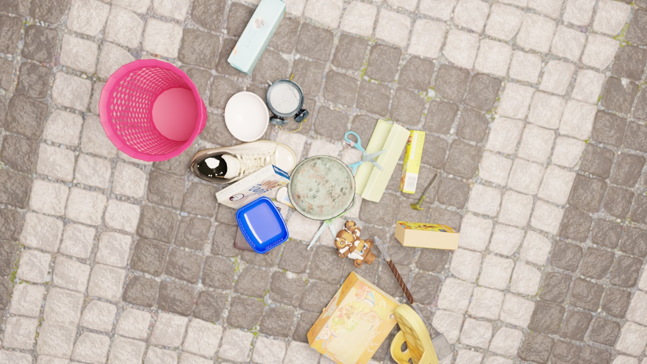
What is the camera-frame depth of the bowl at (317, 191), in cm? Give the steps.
Opposite edges: (287, 188), (355, 188)
Actual size parallel to the image plane ≈ 15.3 cm
Apparent size = 355 - 287 = 68 px
Focal length ≈ 460 px
Distance from the camera = focal length * actual size / apparent size = 460 * 15.3 / 68 = 103.5 cm
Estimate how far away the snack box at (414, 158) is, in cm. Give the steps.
Opposite edges: (417, 130), (406, 193)
Actual size parallel to the image plane ≈ 15.0 cm
Apparent size = sqrt((417 - 406)^2 + (193 - 130)^2) = 64 px
Distance from the camera = focal length * actual size / apparent size = 460 * 15.0 / 64 = 107.8 cm
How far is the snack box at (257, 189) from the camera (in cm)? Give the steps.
Opposite edges: (220, 203), (283, 170)
Actual size parallel to the image plane ≈ 15.9 cm
Apparent size = sqrt((283 - 220)^2 + (203 - 170)^2) = 71 px
Distance from the camera = focal length * actual size / apparent size = 460 * 15.9 / 71 = 103.0 cm
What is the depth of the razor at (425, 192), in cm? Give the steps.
Opposite edges: (440, 172), (411, 208)
Actual size parallel to the image plane ≈ 10.9 cm
Apparent size = sqrt((440 - 411)^2 + (208 - 172)^2) = 46 px
Distance from the camera = focal length * actual size / apparent size = 460 * 10.9 / 46 = 109.0 cm
